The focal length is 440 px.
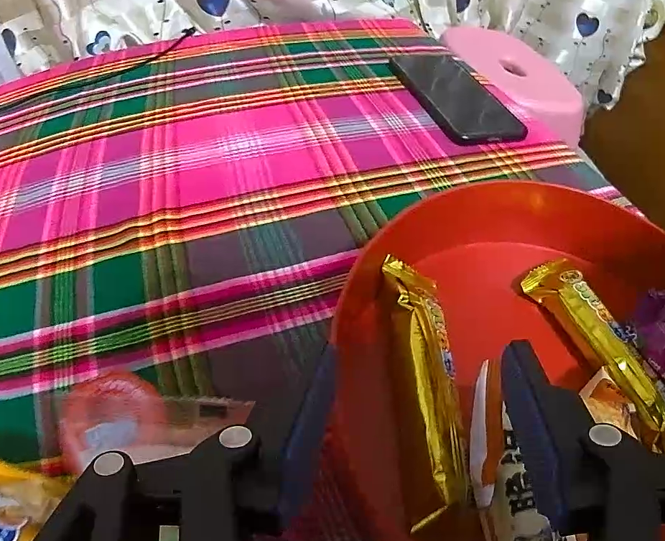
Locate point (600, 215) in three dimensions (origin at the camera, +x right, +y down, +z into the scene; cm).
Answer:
(15.4, -3.1, 22.0)

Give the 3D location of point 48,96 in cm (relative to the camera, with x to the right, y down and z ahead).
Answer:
(-31.9, -17.5, 38.0)

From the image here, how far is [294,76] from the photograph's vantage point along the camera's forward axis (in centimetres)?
40.5

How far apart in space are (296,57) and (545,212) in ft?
1.068

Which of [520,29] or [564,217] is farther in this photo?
[520,29]

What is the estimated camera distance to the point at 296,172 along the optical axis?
30.2cm

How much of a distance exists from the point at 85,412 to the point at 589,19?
0.904 m

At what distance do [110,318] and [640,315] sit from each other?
27.6cm

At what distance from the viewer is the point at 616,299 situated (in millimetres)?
226

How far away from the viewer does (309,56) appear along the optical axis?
439mm

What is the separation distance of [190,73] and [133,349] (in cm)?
30.9

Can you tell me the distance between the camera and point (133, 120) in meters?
0.344

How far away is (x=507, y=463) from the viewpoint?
12.8cm

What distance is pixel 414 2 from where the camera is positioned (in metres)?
0.636

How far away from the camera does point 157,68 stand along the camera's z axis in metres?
0.414

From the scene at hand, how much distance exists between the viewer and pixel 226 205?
27.9cm

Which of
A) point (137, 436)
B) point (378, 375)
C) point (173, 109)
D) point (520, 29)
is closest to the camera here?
point (137, 436)

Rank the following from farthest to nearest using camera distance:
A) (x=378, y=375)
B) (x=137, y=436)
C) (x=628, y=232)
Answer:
1. (x=628, y=232)
2. (x=378, y=375)
3. (x=137, y=436)

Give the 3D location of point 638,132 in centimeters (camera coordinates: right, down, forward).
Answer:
(69.1, -31.4, 79.8)

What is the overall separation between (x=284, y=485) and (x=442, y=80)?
0.409 meters

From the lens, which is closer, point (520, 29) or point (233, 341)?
point (233, 341)

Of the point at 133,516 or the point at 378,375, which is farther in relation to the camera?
the point at 378,375

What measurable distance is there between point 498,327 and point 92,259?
0.239 m
